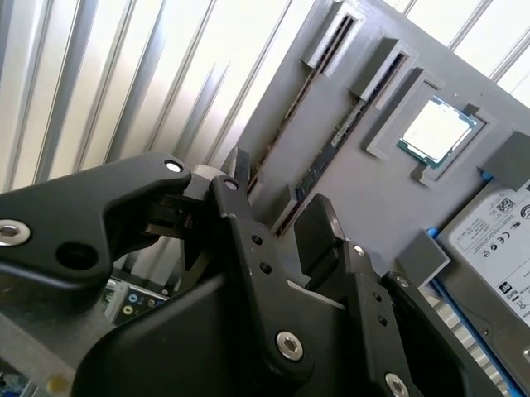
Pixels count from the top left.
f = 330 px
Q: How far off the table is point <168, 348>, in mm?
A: Approximately 176 mm
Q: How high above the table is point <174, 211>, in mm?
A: Approximately 123 mm
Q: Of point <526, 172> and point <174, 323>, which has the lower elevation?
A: Point <526, 172>
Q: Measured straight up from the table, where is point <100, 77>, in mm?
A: Approximately 0 mm
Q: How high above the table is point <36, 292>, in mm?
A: Approximately 175 mm
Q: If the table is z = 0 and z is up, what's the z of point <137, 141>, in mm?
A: Approximately 0 mm
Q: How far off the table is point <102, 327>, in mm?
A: Approximately 173 mm
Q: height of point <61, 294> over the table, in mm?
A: Approximately 174 mm
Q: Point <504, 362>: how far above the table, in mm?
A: Approximately 98 mm
